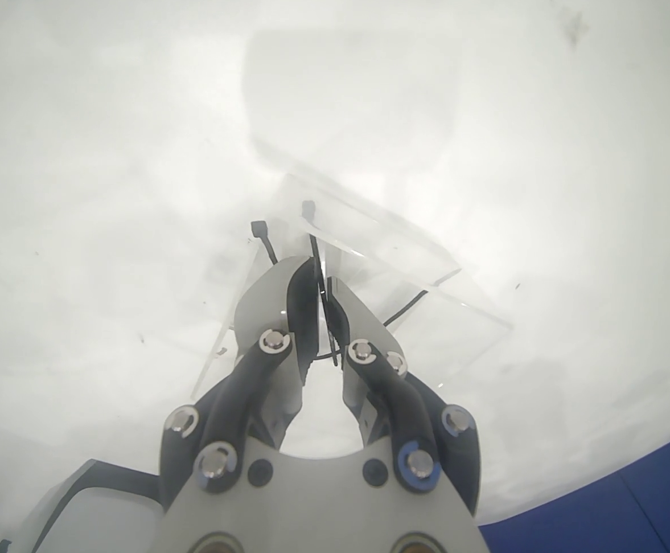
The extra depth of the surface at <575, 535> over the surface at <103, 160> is 26.2 centimeters.
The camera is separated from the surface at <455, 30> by 8.5 centimeters.
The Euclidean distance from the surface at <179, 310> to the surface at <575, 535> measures 62.1 centimeters.
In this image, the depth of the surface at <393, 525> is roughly 4.9 centimeters.
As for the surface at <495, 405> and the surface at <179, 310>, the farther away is the surface at <495, 405>.
